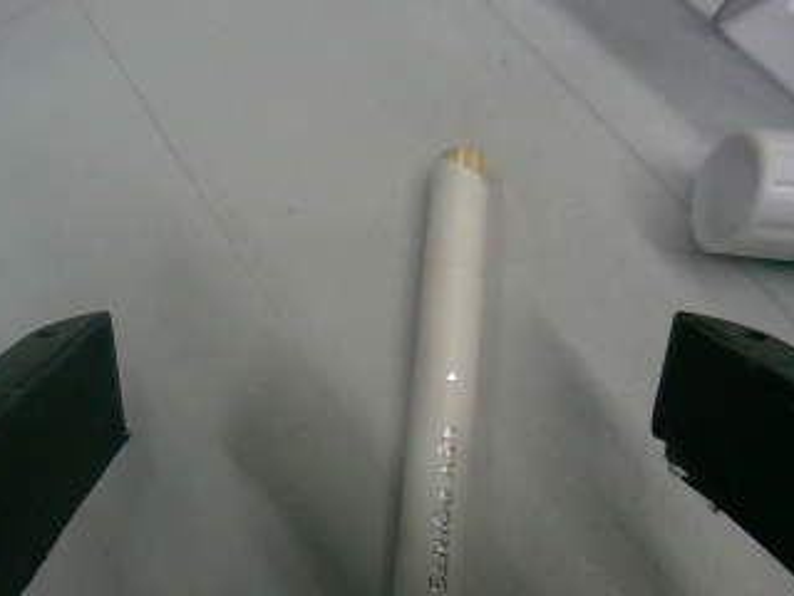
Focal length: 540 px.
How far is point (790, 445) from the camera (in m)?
0.065
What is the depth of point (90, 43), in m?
0.149
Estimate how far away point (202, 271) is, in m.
0.127
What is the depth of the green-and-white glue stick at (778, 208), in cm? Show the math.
Real size ≈ 2.4 cm
Opposite edges: (774, 258), (787, 129)
Size in the image = sqrt((787 - 774)^2 + (258 - 129)^2) = 130 px
Distance from the camera = focal length * real size / size in the image = 540 * 2.4 / 130 = 10.0 cm
